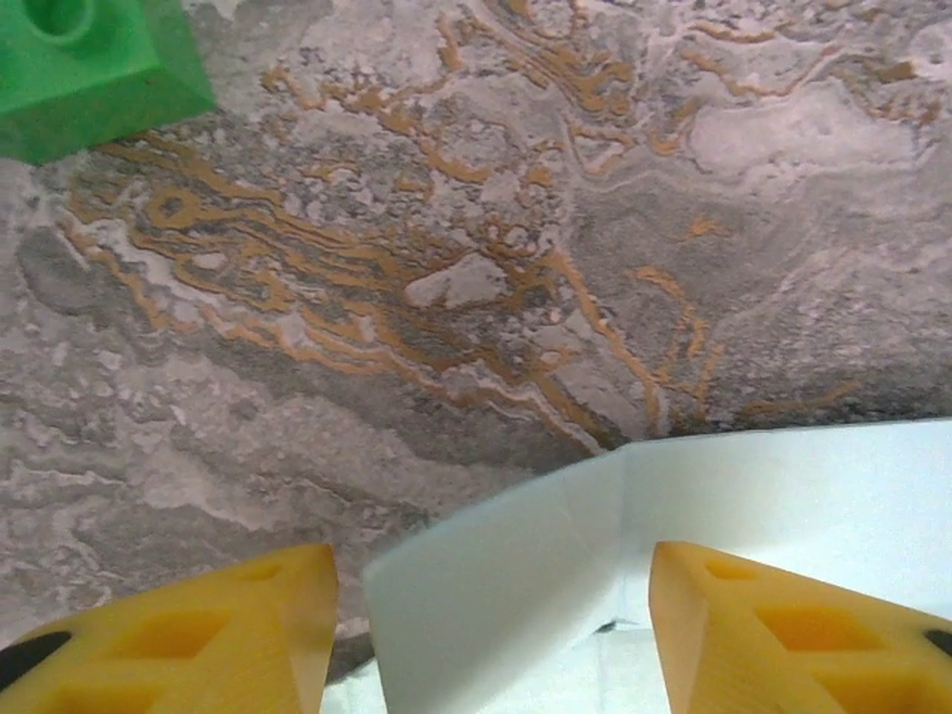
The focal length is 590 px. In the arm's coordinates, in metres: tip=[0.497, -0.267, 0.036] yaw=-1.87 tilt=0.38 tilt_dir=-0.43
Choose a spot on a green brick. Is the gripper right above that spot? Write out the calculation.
Green brick: pixel (91, 61)
Where the gripper would land: (491, 577)
Error right in the picture ≈ -0.052 m
Error up in the picture ≈ 0.075 m
Picture right, in the arm's axes = (cos(yaw), sin(yaw)) = (cos(-1.87), sin(-1.87)) = (-0.295, -0.956)
Picture up, in the arm's axes = (-sin(yaw), cos(yaw)) = (0.956, -0.295)
Move = error right · picture right + error up · picture up = -0.052 · (-0.295, -0.956) + 0.075 · (0.956, -0.295) = (0.087, 0.028) m
Target = tip + move = (0.497, -0.267) + (0.087, 0.028) = (0.584, -0.239) m
Distance to move = √(0.087² + 0.028²) = 0.091 m
Lined up (within 0.02 m)? 0.091 ≥ 0.02, so no
